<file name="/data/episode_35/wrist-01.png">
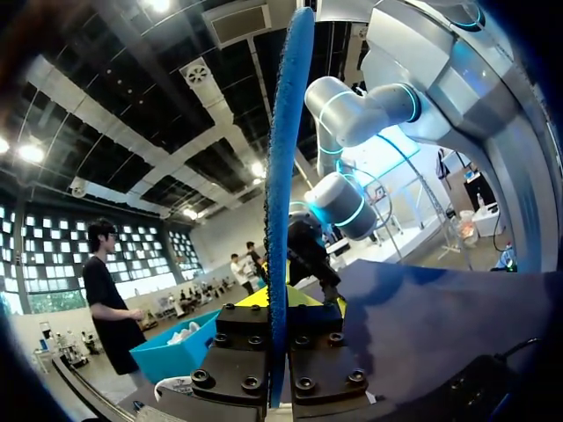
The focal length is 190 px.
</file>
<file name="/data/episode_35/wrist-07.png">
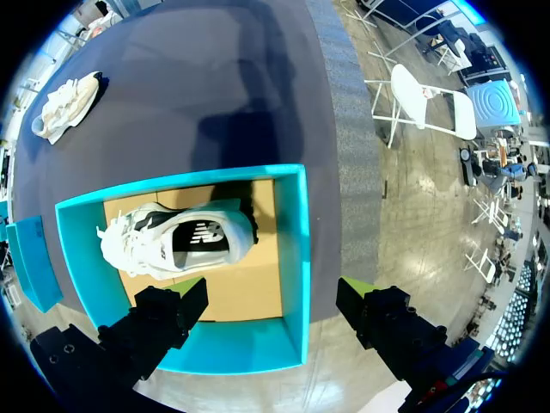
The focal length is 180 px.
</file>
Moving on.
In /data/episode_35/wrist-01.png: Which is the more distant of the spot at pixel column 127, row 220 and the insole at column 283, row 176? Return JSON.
{"estimate": "spot at pixel column 127, row 220"}
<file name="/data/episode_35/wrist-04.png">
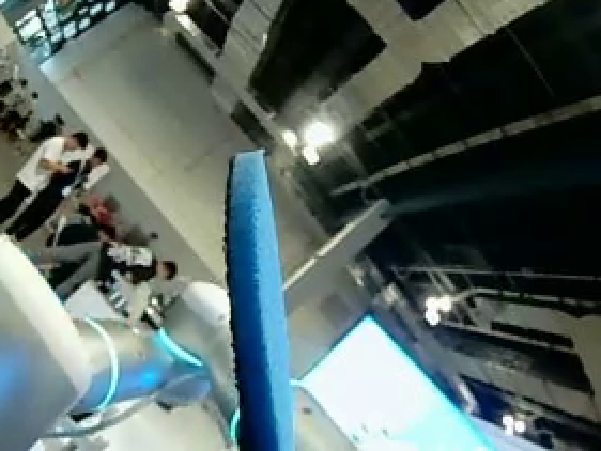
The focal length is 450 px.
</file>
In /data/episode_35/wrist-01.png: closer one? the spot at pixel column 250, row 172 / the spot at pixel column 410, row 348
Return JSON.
{"estimate": "spot at pixel column 410, row 348"}
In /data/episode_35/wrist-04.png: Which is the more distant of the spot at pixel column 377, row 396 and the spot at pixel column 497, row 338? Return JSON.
{"estimate": "spot at pixel column 497, row 338"}
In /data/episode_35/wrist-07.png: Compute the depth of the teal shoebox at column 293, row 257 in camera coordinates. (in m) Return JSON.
{"estimate_m": 0.22}
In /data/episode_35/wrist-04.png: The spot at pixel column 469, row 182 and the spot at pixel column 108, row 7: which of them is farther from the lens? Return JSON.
{"estimate": "spot at pixel column 108, row 7"}
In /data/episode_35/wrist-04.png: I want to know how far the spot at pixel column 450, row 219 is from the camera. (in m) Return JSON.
{"estimate_m": 5.75}
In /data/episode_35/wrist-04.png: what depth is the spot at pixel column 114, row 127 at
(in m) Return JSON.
{"estimate_m": 7.25}
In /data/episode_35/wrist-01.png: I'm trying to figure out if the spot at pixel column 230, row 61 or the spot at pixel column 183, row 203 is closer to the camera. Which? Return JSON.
{"estimate": "spot at pixel column 230, row 61"}
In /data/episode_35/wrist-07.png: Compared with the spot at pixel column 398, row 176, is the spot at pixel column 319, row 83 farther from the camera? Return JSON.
{"estimate": false}
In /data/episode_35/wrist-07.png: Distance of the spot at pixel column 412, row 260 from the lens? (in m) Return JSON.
{"estimate_m": 1.41}
